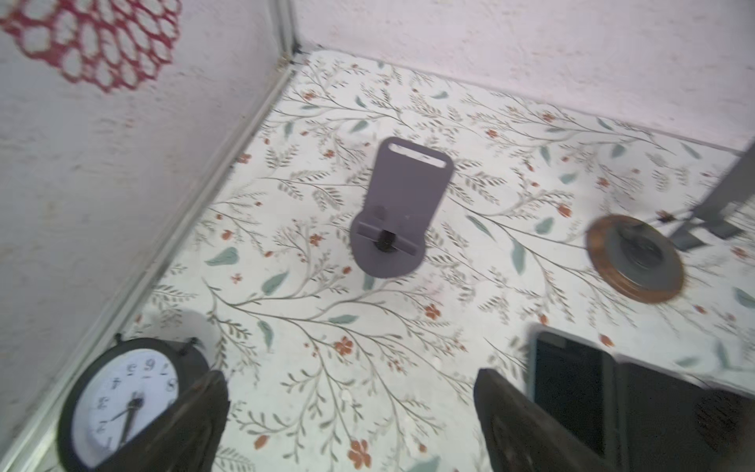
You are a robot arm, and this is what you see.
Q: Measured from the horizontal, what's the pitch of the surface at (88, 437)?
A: 26 degrees
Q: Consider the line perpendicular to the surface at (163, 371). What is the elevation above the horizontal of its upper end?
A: 75 degrees
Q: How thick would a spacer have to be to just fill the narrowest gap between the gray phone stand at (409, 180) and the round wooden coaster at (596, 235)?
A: 17.8 cm
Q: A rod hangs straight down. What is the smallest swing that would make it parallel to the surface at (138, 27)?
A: 2 degrees
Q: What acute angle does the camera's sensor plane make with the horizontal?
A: 27 degrees
